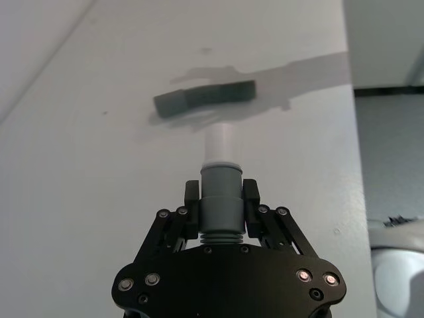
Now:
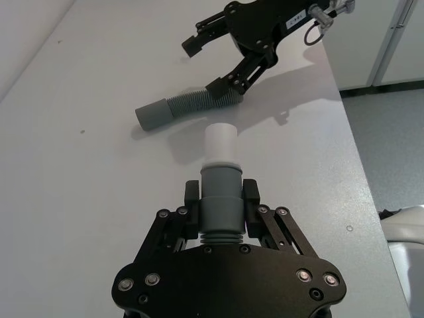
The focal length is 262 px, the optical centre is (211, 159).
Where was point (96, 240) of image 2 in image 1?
[108, 212]
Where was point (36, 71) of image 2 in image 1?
[70, 51]
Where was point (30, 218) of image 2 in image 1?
[55, 186]
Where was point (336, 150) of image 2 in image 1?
[338, 155]
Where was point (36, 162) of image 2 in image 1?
[63, 137]
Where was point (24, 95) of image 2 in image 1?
[58, 73]
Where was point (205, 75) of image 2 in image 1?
[224, 68]
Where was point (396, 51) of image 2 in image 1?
out of view
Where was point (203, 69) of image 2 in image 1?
[223, 61]
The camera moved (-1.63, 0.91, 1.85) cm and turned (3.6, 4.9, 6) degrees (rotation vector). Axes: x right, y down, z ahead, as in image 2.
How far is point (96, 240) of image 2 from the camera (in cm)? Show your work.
Match in image 1: (108, 212)
Lens distortion: small
With the camera's turn undone = (108, 212) rotated by (-3.6, -4.9, -6) degrees = (87, 244)
Disparity in x = 87 - 96 = -9 px, too small to triangulate
Depth ≈ 22.2 cm
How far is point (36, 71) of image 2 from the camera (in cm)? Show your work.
Match in image 1: (70, 51)
Lens distortion: small
With the camera's turn undone = (70, 51) rotated by (-3.6, -4.9, -6) degrees = (33, 81)
Disparity in y = 81 - 71 = 10 px
Pixels from centre = 81 - 159 = -78 px
Depth = (focal length · move down - pixels from centre · move ahead) / disparity = (262 · 0.91 - (-78) · 1.85) / 10 = (238.42 - (-144.3)) / 10 = 382.72 / 10 = 38.3 cm
